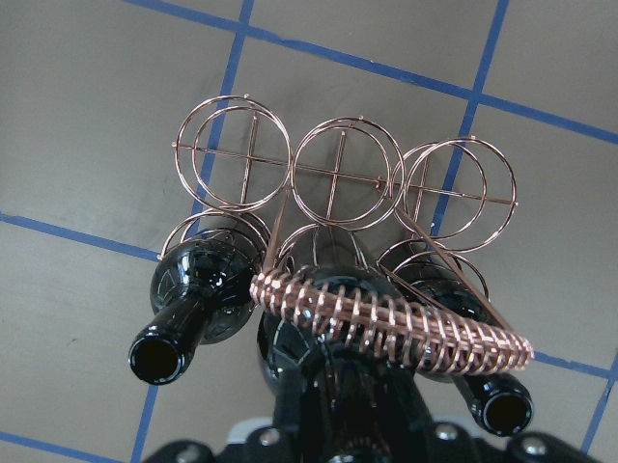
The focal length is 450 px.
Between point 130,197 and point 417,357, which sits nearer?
point 417,357

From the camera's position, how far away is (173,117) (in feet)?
1.434

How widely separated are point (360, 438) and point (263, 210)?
34.8 cm

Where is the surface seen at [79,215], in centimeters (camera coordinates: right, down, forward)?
(-23.7, -1.3, 44.9)

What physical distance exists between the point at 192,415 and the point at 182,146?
0.963 ft

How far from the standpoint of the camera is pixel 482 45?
17.03 inches

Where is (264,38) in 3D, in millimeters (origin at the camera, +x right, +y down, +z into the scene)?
(-49, -183, 428)

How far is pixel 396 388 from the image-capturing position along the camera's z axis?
13.8 centimetres

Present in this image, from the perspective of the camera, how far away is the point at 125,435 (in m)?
0.484

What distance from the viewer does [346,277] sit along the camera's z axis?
0.645 feet

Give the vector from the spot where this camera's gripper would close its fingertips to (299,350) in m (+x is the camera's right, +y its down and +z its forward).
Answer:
(-0.017, -0.012, 0.017)

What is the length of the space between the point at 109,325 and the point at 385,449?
1.403ft

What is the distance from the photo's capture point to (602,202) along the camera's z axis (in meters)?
0.455

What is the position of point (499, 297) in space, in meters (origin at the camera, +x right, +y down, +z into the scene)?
(0.194, 0.073, 0.469)

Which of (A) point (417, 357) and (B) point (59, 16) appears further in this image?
(B) point (59, 16)

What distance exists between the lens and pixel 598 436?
49.4 cm

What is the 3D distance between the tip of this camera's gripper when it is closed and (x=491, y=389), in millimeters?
95

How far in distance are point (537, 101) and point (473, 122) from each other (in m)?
0.066

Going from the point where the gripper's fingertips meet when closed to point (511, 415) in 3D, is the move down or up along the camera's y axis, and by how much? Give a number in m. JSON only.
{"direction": "down", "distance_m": 0.030}

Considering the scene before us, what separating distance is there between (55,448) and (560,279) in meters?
0.573

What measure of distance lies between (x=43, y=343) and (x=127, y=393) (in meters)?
0.102

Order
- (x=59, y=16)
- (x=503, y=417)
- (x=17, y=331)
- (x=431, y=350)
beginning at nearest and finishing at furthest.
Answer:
1. (x=431, y=350)
2. (x=503, y=417)
3. (x=59, y=16)
4. (x=17, y=331)

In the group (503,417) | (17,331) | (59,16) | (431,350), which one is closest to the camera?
(431,350)

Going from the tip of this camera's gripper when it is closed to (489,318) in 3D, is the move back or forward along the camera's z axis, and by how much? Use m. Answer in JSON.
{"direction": "forward", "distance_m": 0.141}

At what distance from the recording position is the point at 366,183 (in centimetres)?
44.8

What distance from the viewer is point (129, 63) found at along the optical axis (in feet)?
1.408

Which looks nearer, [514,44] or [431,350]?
[431,350]
